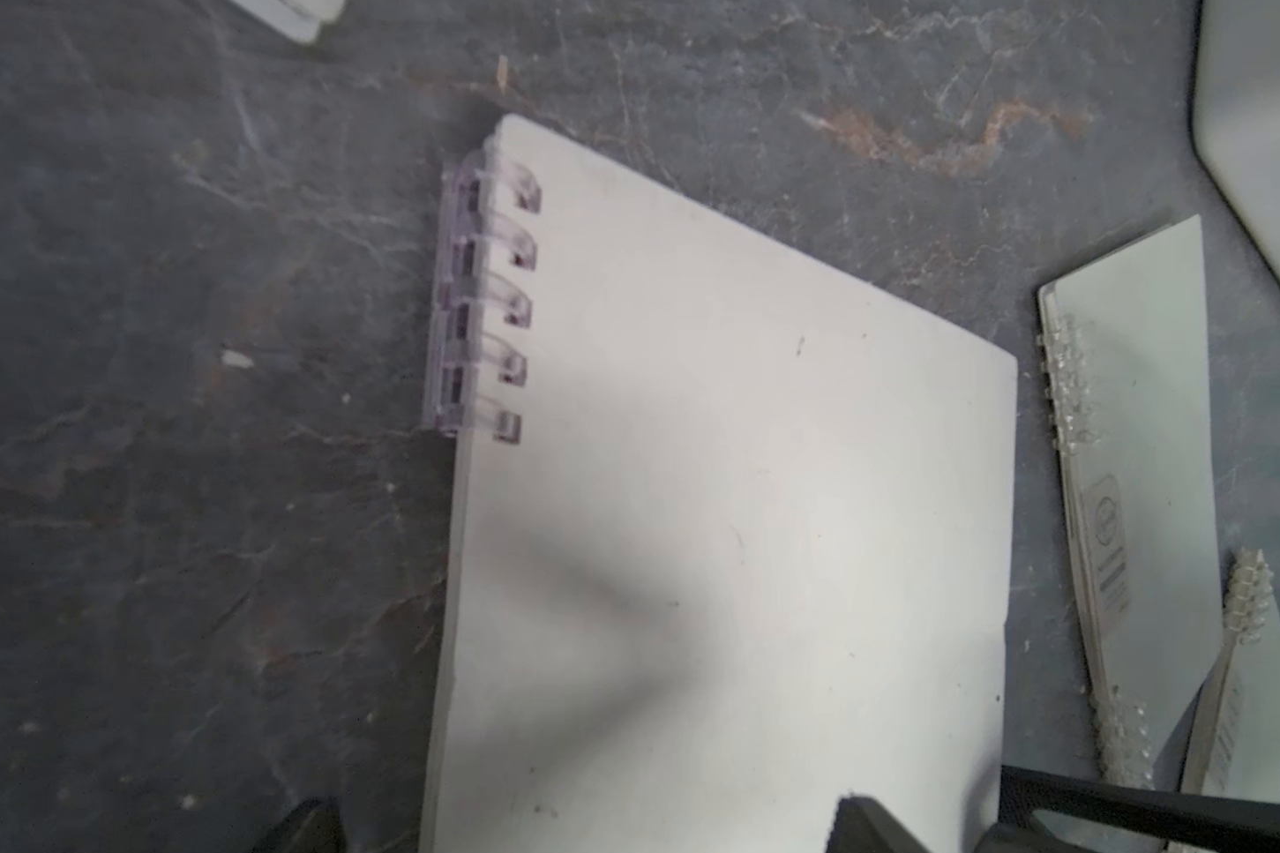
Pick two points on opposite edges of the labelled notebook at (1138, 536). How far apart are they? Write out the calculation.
Actual size ≈ 21.1 cm
Opposite edges: (1119, 249), (1153, 760)
Size in pixels = sqrt((1153 - 1119)^2 + (760 - 249)^2) = 512 px
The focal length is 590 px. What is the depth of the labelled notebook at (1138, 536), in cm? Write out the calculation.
Depth = focal length * actual size / size in pixels = 590 * 21.1 / 512 = 24.3 cm
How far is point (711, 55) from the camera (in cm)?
13.6
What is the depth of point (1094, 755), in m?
0.248
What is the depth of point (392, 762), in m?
0.103
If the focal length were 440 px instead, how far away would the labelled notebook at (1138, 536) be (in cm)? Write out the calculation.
Depth = focal length * actual size / size in pixels = 440 * 21.1 / 512 = 18.1 cm
